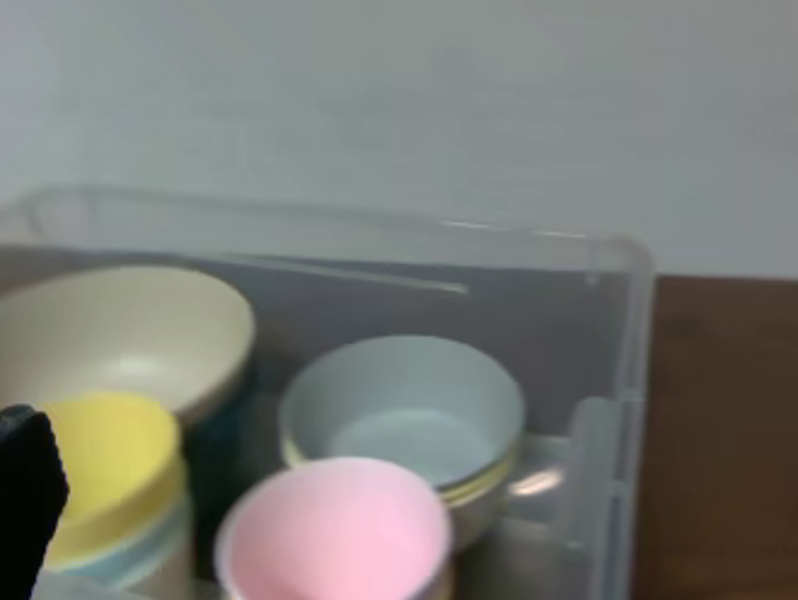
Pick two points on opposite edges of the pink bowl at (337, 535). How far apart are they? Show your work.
Actual size ~ 7.5 cm
Edge pixels: (218, 544), (450, 544)
Size in pixels = 450 - 218 = 232 px
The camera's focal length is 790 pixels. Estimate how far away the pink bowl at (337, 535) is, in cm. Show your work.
Depth = focal length * actual size / size in pixels = 790 * 7.5 / 232 = 25.5 cm
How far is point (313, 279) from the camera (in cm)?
47.2
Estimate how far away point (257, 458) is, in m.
0.39
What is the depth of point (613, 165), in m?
0.60
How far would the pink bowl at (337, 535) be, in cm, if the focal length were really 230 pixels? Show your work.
Depth = focal length * actual size / size in pixels = 230 * 7.5 / 232 = 7.4 cm
